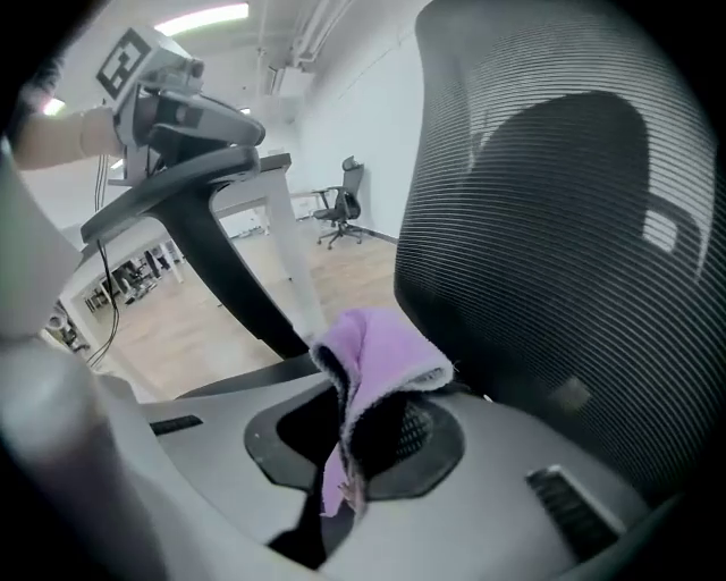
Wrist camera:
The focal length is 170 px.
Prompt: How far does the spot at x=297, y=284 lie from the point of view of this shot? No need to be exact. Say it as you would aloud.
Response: forty-four centimetres

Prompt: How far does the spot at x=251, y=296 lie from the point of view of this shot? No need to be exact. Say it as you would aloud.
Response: nineteen centimetres

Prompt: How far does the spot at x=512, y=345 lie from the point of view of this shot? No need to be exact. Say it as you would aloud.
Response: eleven centimetres

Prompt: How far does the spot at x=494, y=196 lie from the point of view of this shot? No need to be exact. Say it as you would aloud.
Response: ten centimetres

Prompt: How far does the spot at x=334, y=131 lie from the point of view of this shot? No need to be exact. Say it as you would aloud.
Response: two hundred twelve centimetres

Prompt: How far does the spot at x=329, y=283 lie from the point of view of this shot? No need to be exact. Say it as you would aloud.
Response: one hundred thirty-nine centimetres

